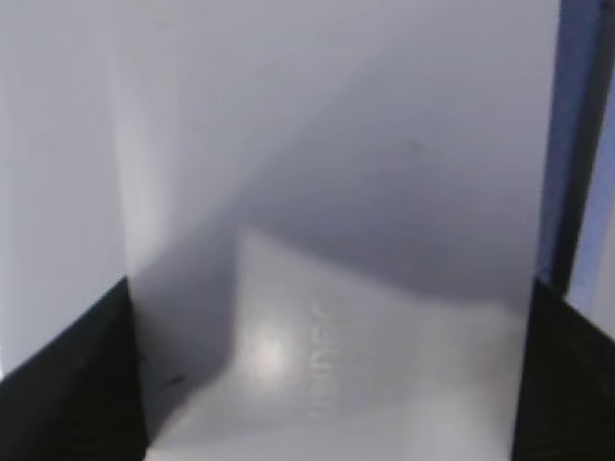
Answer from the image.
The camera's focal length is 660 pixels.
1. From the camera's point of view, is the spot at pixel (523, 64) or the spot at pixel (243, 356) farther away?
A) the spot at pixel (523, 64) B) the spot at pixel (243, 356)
B) the spot at pixel (243, 356)
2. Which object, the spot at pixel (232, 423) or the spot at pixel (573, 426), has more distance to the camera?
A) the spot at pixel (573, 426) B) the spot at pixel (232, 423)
B) the spot at pixel (232, 423)
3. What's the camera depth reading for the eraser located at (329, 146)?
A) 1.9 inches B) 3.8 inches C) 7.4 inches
B) 3.8 inches
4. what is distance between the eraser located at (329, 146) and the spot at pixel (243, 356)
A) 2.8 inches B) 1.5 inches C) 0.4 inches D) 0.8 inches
B) 1.5 inches
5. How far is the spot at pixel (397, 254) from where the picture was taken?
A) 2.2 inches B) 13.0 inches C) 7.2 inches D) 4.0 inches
D) 4.0 inches
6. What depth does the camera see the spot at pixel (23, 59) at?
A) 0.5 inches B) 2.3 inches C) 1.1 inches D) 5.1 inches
D) 5.1 inches
